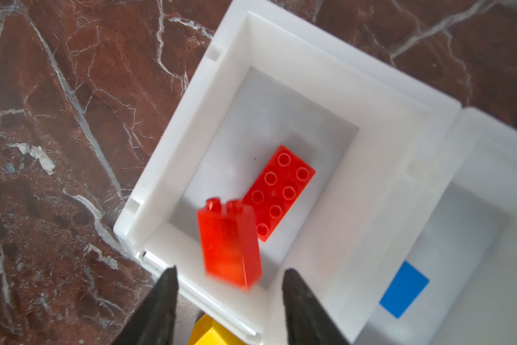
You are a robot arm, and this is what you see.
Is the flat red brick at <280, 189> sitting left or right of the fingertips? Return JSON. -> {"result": "right"}
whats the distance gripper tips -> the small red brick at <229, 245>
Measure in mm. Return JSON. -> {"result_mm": 34}
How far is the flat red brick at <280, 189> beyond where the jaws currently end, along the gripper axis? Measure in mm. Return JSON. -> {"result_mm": 78}
